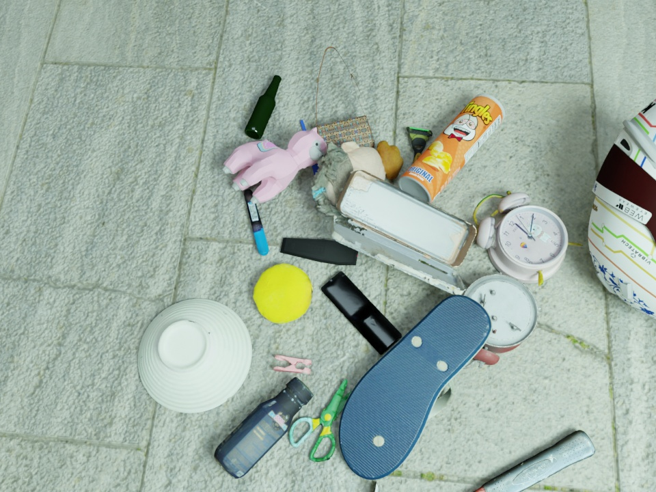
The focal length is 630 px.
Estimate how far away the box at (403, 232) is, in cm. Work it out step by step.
Endpoints: (337, 200), (462, 260)
Physical size ≈ 20.4 cm
Size in the image = √((462 - 337)² + (260 - 200)²) = 139 px
Distance from the camera = focal length · physical size / size in the image = 630 · 20.4 / 139 = 92.5 cm
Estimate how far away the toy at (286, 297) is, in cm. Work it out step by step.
Endpoints: (281, 263), (281, 323)
Physical size ≈ 9.4 cm
Size in the image = 323 - 263 = 60 px
Distance from the camera = focal length · physical size / size in the image = 630 · 9.4 / 60 = 98.7 cm
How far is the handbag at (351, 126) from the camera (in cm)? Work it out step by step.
Endpoints: (330, 45), (359, 146)
Physical size ≈ 17.6 cm
Size in the image = √((359 - 330)² + (146 - 45)²) = 105 px
Distance from the camera = focal length · physical size / size in the image = 630 · 17.6 / 105 = 105.6 cm
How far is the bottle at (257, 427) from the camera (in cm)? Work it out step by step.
Endpoints: (306, 386), (224, 469)
Physical size ≈ 16.7 cm
Size in the image = √((306 - 224)² + (469 - 386)²) = 117 px
Distance from the camera = focal length · physical size / size in the image = 630 · 16.7 / 117 = 89.9 cm
